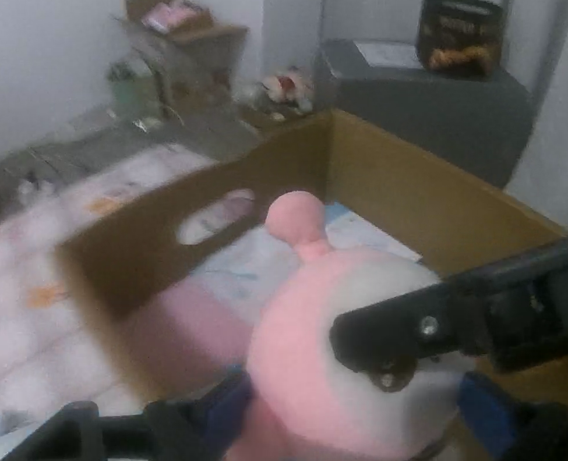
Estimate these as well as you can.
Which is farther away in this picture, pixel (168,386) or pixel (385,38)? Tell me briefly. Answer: It would be pixel (385,38).
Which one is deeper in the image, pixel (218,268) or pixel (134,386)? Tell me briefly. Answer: Pixel (218,268) is more distant.
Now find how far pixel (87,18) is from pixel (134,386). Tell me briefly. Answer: The distance is about 180 centimetres.
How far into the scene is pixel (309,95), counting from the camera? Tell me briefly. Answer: I'd say 150 centimetres.
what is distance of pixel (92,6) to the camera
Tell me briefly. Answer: The depth is 150 centimetres.
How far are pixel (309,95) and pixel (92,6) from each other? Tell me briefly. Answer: Estimated: 100 centimetres.
